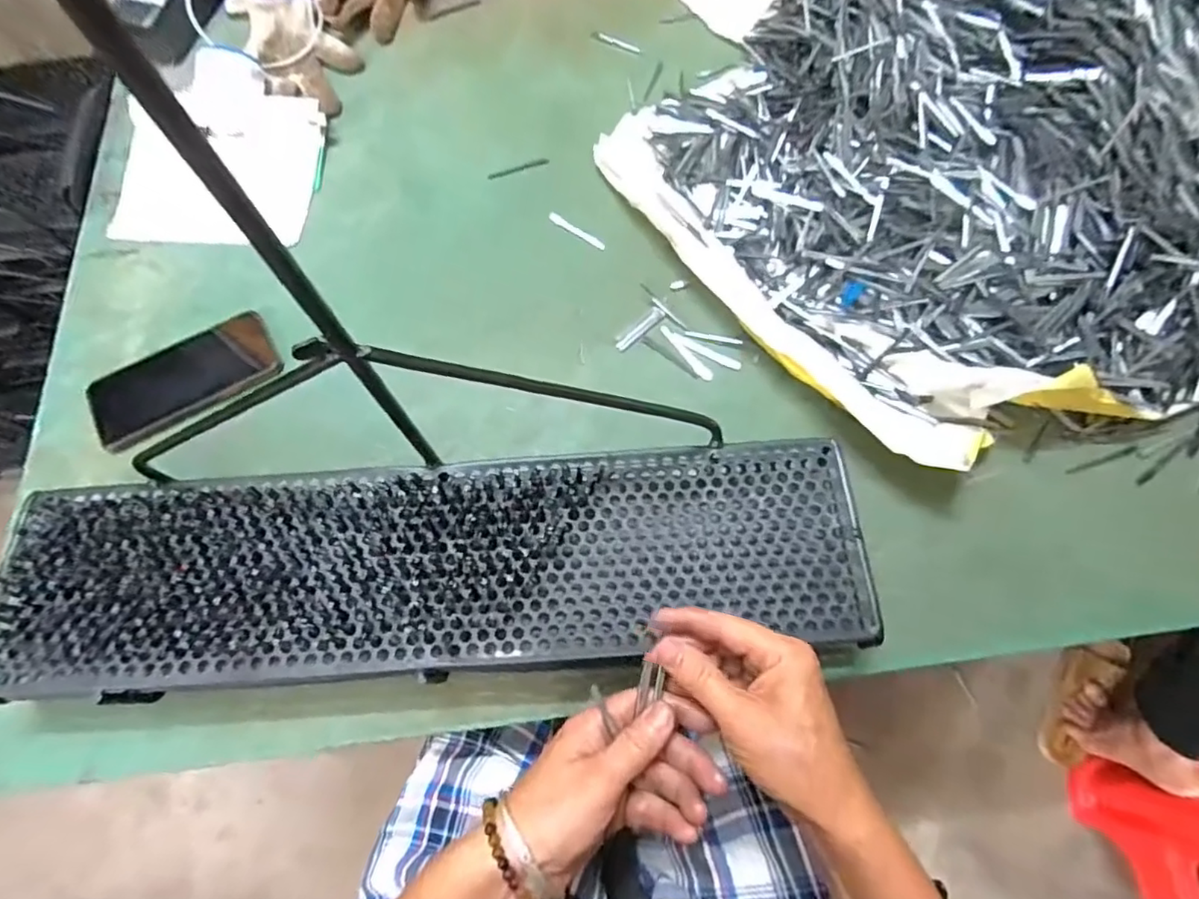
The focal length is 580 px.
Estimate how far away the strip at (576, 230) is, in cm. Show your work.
Edges: (548, 214), (605, 248)
Physical size ≈ 6.7 cm
Apparent size = sqrt((605 - 548)^2 + (248 - 214)^2) = 66 px
Depth = focal length * physical size / apparent size = 580 * 6.7 / 66 = 58.9 cm
